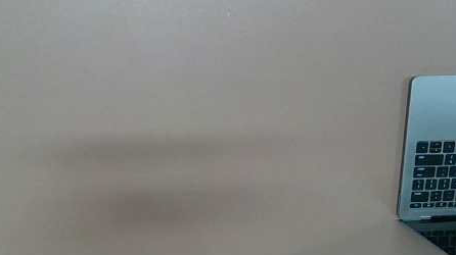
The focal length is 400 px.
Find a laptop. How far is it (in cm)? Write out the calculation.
Position in the image: (450, 184)
Opposite edges: (449, 75), (449, 254)
Span in the image = 254 - 75 = 179 px
Actual span ≈ 23.6 cm
Depth = focal length · actual span / span in the image = 400 · 23.6 / 179 = 52.7 cm
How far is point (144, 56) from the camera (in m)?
0.520
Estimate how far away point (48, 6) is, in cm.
50.4
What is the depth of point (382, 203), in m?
0.573
